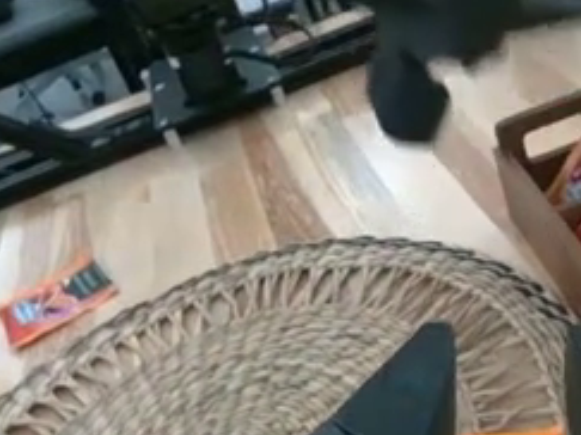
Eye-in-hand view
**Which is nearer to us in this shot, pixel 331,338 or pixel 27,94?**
Pixel 331,338.

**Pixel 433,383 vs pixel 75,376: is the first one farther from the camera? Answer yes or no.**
No.

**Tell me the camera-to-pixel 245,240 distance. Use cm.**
About 56.1 cm.

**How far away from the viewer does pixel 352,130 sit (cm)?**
About 65.2 cm.

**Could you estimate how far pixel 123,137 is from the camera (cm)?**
About 76.4 cm.

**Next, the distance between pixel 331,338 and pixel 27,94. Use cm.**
About 77.3 cm.

